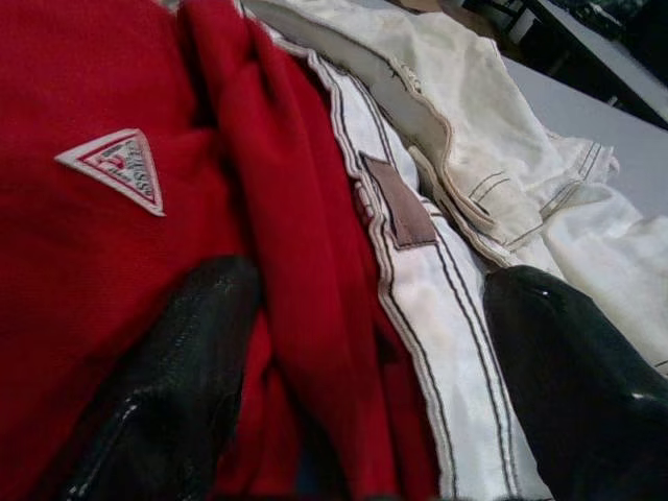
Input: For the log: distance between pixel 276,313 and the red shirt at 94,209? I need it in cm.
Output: ~4.4 centimeters.
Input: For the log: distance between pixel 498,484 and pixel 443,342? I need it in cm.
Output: ~3.6 centimeters.
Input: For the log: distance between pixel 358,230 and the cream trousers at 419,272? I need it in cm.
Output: ~2.2 centimeters.
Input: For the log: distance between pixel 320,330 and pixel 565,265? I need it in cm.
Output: ~18.9 centimeters.
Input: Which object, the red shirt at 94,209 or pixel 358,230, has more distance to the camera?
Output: Pixel 358,230.
